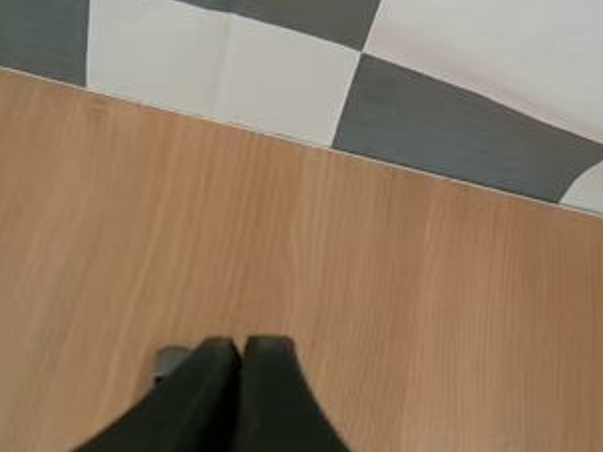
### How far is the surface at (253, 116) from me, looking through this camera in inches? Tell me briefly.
Somewhere near 19.1 in.

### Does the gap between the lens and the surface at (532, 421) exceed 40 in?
No

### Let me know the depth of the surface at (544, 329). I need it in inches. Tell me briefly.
It's about 18.6 in away.

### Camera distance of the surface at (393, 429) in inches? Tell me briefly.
It's about 17.2 in away.

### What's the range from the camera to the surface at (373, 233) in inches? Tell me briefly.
Somewhere near 18.8 in.

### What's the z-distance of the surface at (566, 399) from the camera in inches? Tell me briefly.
Around 18.1 in.

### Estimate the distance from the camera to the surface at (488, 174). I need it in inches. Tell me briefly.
Looks like 19.3 in.

